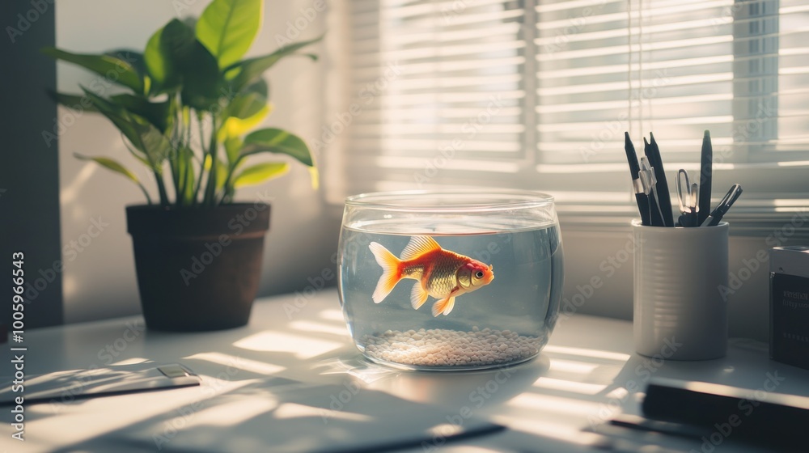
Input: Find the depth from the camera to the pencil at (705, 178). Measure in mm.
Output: 962
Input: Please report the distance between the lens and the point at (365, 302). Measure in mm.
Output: 937
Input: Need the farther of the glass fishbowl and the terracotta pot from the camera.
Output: terracotta pot
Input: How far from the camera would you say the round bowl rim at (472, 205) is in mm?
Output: 971
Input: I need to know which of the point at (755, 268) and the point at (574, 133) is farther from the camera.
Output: point at (574, 133)
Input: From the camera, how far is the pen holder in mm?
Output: 945
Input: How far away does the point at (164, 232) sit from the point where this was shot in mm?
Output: 1074
